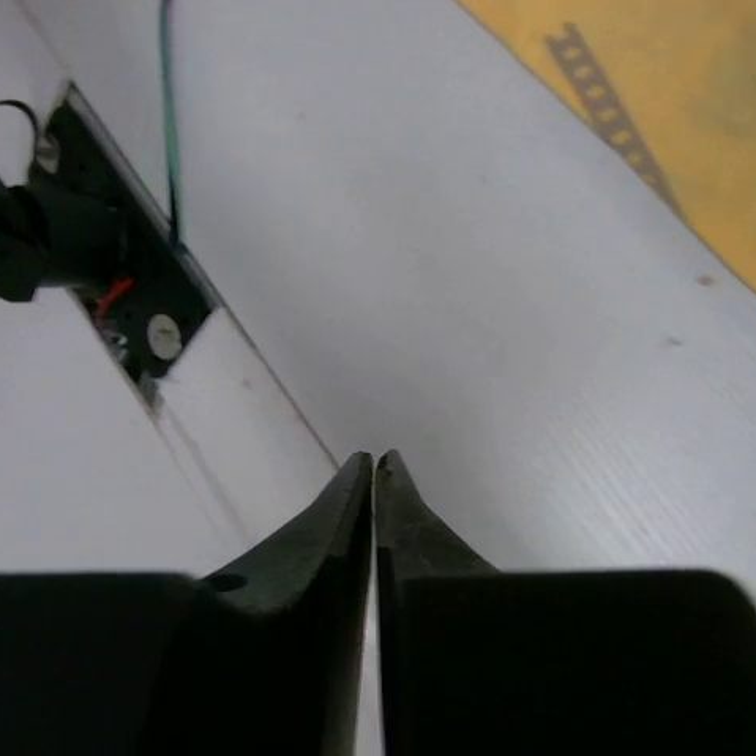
In this image, the yellow car-print placemat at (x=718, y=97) sits on the gripper's right.
Measured along the approach axis, the fingertips are short of the yellow car-print placemat by 14.7cm.
